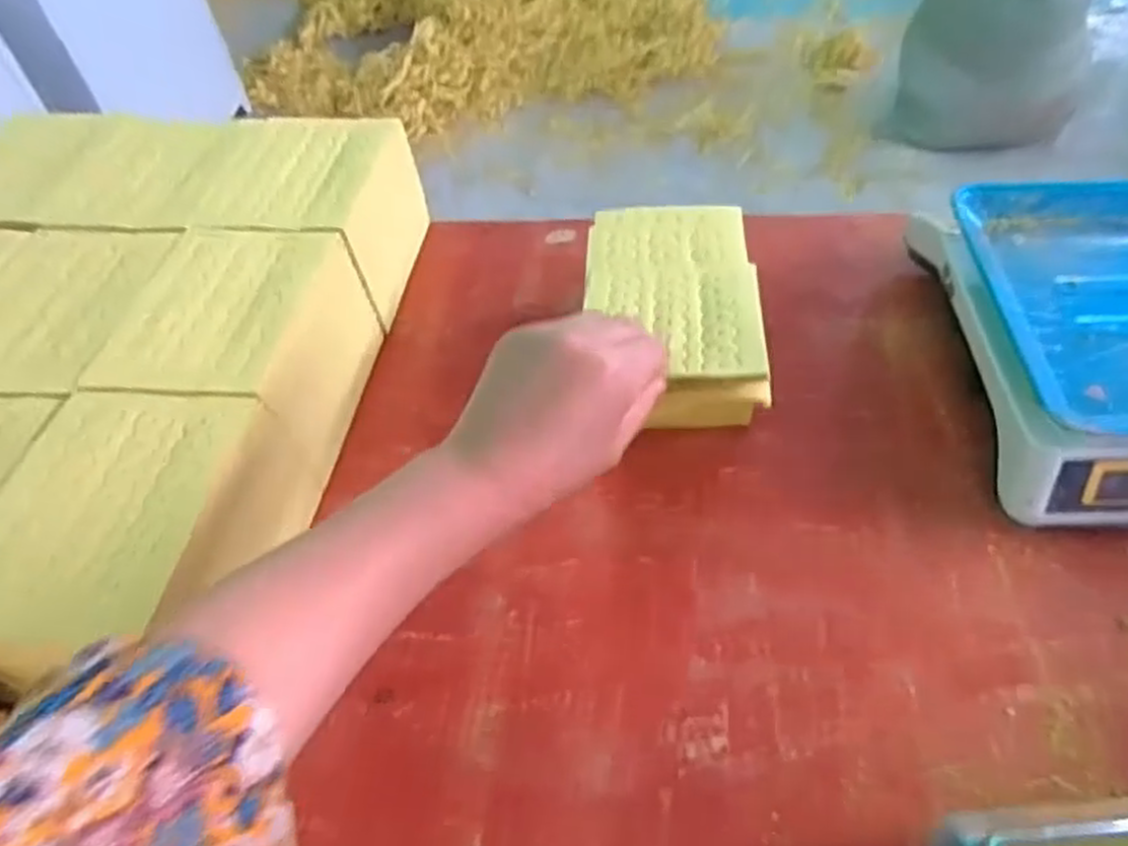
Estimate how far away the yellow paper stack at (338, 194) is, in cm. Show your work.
Edge pixels: (212, 158), (421, 248)
Real size ≈ 19.6 cm
Size in the image = √((421 − 212)² + (248 − 158)²) = 228 px
Focal length ≈ 800 px
Distance from the camera = focal length × real size / size in the image = 800 × 19.6 / 228 = 68.8 cm
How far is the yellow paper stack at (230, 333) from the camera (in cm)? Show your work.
Edge pixels: (129, 312), (380, 345)
Real size ≈ 18.5 cm
Size in the image = √((380 − 129)² + (345 − 312)²) = 253 px
Distance from the camera = focal length × real size / size in the image = 800 × 18.5 / 253 = 58.5 cm
